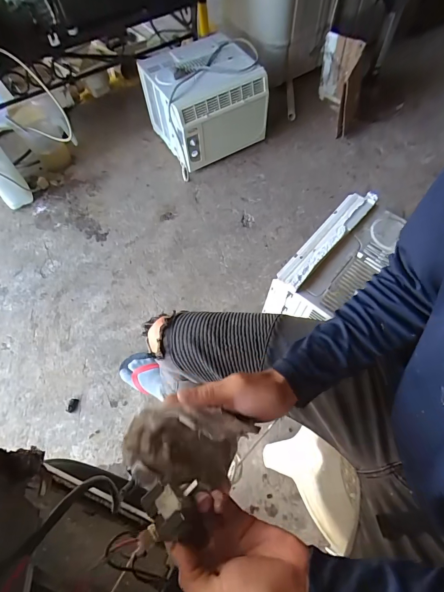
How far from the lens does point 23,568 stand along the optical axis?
0.840 ft

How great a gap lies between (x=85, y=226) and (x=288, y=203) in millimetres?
840

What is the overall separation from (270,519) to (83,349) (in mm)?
767

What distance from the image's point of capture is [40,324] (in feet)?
3.764

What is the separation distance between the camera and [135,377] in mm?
1012

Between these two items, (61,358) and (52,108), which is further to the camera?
(52,108)

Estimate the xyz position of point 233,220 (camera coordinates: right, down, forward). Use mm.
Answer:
(45, -303, 1315)

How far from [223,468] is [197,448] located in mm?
49

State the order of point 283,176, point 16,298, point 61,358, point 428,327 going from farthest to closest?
point 283,176, point 16,298, point 61,358, point 428,327

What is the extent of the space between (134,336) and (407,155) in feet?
4.513

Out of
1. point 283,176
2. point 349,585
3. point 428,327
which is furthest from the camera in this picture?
point 283,176

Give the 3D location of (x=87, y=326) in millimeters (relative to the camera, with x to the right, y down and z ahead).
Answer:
(-468, 108, 1141)

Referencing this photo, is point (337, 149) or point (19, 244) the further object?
point (337, 149)

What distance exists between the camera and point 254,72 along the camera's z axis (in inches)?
48.82

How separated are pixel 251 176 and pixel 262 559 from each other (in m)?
1.373

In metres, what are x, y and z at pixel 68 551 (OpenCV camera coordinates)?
(-0.147, 0.245, 0.314)

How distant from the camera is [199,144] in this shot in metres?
1.291

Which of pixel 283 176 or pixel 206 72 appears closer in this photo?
pixel 206 72

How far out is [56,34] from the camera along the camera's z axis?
1104mm

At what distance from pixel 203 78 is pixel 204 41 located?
331 mm

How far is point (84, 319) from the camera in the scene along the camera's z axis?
3.793 ft

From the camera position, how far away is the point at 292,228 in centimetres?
129.2

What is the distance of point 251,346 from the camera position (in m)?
0.522
